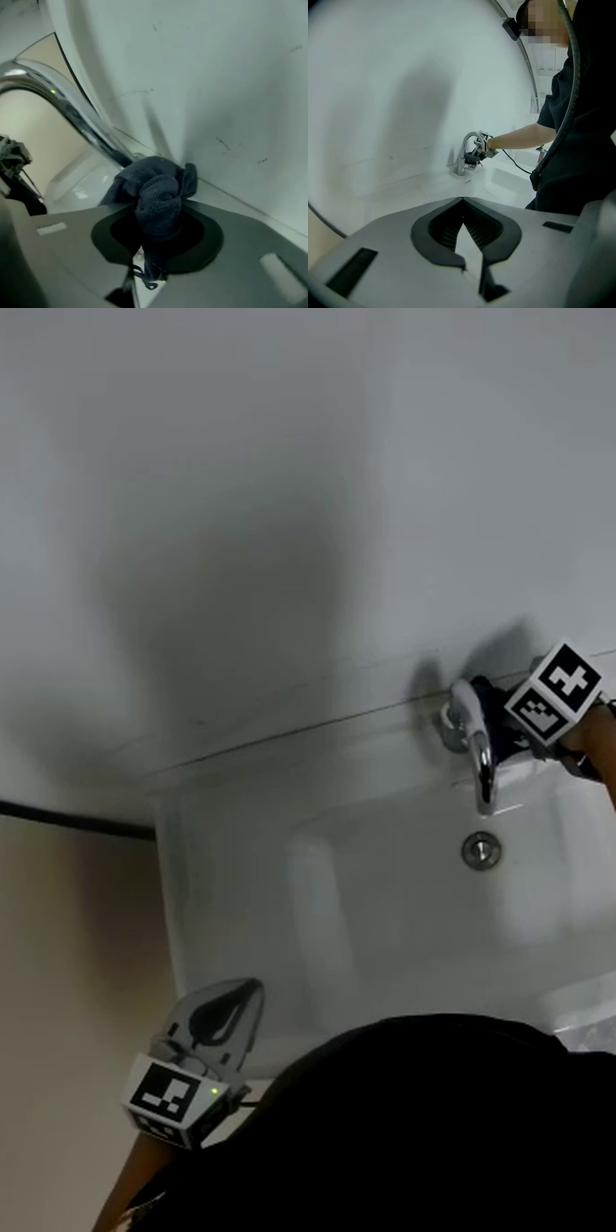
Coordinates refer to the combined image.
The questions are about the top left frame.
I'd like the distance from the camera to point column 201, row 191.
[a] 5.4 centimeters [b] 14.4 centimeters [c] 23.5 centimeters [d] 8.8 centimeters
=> [b] 14.4 centimeters
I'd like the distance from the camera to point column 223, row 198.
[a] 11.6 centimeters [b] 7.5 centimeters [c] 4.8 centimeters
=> [a] 11.6 centimeters
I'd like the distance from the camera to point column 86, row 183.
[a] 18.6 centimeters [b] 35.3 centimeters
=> [b] 35.3 centimeters
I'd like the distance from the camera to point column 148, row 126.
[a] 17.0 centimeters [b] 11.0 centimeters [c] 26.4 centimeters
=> [a] 17.0 centimeters
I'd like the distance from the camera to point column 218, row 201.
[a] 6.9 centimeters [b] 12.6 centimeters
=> [b] 12.6 centimeters
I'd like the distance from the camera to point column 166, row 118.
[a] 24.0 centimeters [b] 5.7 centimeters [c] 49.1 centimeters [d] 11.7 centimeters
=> [d] 11.7 centimeters
